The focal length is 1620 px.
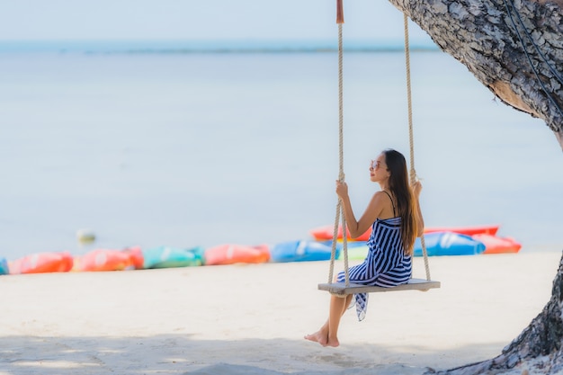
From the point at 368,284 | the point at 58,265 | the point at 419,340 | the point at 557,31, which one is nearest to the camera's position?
the point at 557,31

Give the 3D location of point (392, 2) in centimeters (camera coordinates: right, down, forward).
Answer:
(50, -83, 730)

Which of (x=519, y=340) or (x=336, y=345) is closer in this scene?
(x=519, y=340)

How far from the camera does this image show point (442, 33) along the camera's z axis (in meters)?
6.83

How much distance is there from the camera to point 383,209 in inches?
330

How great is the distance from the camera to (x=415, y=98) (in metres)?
58.8

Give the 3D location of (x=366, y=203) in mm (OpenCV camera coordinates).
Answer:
(1249, 238, 23855)

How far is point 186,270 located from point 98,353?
5067 millimetres

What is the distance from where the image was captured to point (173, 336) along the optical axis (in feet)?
33.1

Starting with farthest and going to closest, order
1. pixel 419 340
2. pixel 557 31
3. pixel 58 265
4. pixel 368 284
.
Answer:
pixel 58 265
pixel 419 340
pixel 368 284
pixel 557 31

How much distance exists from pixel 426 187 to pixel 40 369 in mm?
19547

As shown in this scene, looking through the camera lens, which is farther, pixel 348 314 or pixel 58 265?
pixel 58 265

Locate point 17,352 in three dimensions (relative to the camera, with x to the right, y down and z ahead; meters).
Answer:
(-1.51, 0.94, 9.26)

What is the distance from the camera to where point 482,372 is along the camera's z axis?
21.9ft

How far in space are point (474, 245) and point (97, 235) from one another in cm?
660

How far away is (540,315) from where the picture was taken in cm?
659

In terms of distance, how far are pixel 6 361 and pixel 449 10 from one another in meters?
3.48

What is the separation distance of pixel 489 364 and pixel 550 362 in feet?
1.63

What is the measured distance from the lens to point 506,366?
6.56m

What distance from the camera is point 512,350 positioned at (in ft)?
21.9

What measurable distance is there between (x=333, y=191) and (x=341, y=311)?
1793cm

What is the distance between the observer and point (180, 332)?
10343 mm

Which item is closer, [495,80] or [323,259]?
[495,80]
